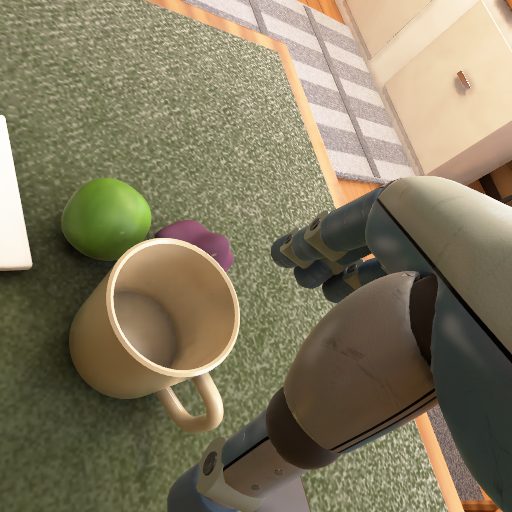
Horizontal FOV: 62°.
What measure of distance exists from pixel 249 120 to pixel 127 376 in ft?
1.241

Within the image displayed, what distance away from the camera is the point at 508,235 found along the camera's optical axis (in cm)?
6.8

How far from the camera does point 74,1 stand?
1.465 feet

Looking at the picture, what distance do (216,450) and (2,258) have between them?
0.242 m

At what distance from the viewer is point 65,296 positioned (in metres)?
0.317

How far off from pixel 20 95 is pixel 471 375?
1.349ft

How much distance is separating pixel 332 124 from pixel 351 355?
7.612ft

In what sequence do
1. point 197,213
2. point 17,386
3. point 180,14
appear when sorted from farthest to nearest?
point 180,14
point 197,213
point 17,386

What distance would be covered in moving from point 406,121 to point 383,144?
262 mm

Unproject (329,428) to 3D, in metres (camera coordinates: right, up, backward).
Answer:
(0.014, -0.033, -0.083)

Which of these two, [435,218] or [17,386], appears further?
[17,386]

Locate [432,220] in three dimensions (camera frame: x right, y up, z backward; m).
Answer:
(0.035, 0.007, -0.085)

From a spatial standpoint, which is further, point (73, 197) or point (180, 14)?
point (180, 14)

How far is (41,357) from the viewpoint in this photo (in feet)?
0.953

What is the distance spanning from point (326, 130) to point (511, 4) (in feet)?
3.628

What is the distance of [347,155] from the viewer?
2210 mm

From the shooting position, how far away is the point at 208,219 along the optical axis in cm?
43.1

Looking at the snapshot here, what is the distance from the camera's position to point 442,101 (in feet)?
8.011

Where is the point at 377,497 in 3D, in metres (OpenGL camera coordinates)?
(0.116, -0.231, -0.410)

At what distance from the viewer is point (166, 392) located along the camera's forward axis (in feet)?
1.001

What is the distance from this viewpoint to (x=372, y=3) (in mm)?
2791

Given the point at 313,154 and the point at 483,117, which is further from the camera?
the point at 483,117

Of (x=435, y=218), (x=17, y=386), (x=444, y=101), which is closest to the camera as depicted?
(x=435, y=218)
